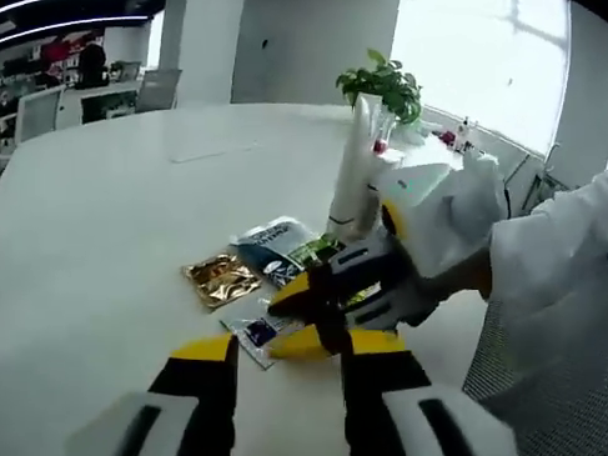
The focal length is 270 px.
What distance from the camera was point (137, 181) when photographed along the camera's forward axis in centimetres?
38.6

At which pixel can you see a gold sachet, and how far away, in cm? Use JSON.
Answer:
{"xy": [220, 280], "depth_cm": 25.4}

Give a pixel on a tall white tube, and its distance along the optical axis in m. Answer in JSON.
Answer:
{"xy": [353, 175], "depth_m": 0.289}

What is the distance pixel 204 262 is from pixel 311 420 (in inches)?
7.52

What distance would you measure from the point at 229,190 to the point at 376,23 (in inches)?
104.09

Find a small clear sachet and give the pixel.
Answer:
(252,334)

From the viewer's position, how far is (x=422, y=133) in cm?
128.9

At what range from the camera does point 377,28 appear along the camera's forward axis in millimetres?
1985

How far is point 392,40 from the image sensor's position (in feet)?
6.458

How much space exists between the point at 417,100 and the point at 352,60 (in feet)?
5.644

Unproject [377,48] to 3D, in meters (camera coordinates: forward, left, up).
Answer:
(2.083, -0.755, 1.746)

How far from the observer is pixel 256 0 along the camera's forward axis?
8.381 ft

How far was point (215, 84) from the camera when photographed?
2532 millimetres

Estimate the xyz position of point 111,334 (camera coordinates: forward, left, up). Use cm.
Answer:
(17.1, 16.5, -9.7)

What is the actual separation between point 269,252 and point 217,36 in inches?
116.52

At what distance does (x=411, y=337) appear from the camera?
230 mm

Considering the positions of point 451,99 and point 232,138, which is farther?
point 451,99

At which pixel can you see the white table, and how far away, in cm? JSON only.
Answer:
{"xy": [85, 223], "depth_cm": 27.3}

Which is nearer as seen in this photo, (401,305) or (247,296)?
(401,305)

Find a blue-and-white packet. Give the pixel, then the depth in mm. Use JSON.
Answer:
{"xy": [276, 240], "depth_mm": 321}

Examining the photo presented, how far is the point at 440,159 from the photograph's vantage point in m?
0.891

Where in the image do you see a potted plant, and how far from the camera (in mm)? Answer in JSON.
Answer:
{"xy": [387, 85], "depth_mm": 924}

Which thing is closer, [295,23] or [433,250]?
[433,250]
